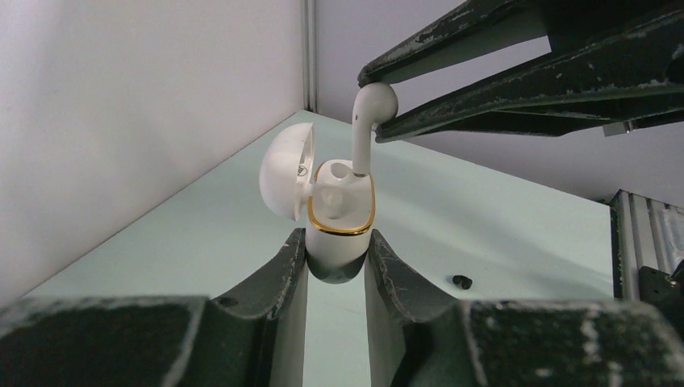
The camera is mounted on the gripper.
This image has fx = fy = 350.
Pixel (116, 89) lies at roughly 48.7 cm from the camera.
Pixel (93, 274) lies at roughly 49.0 cm from the camera.
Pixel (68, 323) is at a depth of 3.3 cm.
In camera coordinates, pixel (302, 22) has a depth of 79.4 cm.
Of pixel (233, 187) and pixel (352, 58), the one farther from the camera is pixel (352, 58).
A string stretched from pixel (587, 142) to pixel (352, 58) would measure 52.3 cm.
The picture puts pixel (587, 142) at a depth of 66.7 cm.
